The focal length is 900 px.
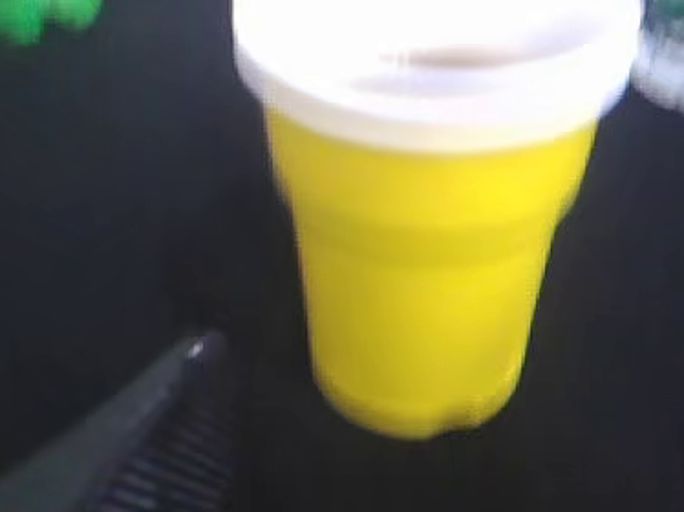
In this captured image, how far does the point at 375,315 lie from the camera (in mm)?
156

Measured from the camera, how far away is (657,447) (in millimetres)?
169

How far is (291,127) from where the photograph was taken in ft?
0.448

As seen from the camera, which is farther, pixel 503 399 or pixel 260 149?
pixel 260 149

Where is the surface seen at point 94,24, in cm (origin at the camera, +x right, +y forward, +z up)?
(-8.4, 31.1, 7.9)

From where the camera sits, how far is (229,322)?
19.8 centimetres

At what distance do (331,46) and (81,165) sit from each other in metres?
0.115

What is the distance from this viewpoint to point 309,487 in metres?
0.166

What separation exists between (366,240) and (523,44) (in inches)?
1.88

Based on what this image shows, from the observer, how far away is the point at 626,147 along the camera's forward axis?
0.249 m

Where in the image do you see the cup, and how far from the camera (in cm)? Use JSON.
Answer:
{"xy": [428, 247], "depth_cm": 14.2}

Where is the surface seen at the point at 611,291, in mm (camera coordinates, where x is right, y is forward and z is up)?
(61, 202, -8)

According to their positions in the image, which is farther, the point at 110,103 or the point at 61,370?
the point at 110,103

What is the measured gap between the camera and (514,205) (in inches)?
5.42

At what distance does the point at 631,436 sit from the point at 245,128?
0.140m

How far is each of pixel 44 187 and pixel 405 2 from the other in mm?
118

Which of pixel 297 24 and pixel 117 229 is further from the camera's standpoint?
pixel 117 229

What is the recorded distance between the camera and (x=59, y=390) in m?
0.185
